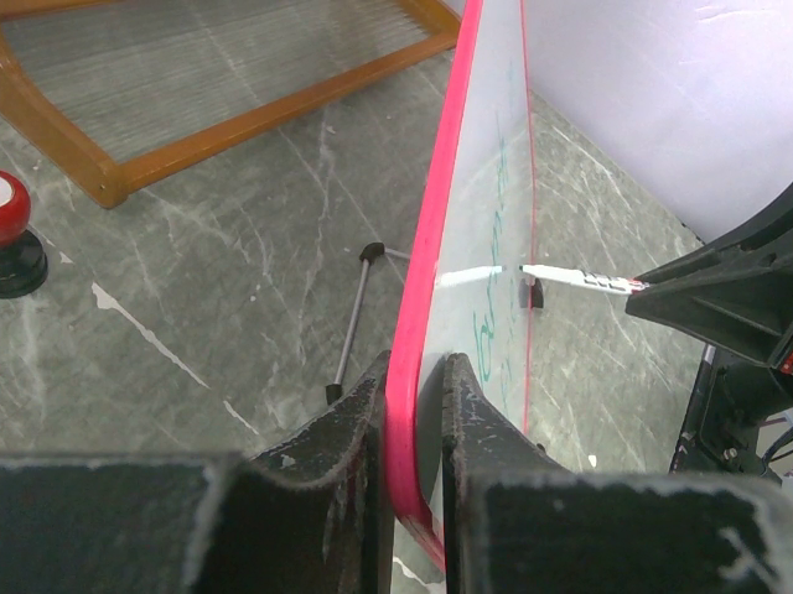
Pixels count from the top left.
Would you disagree or agree with calling it a mistake to say the white marker near (616, 285) is right of the gripper from the camera's view?
=> disagree
A card covers exactly one half of the image, right or left. Which half must it be if the white marker near (616, 285) is showing?
=> left
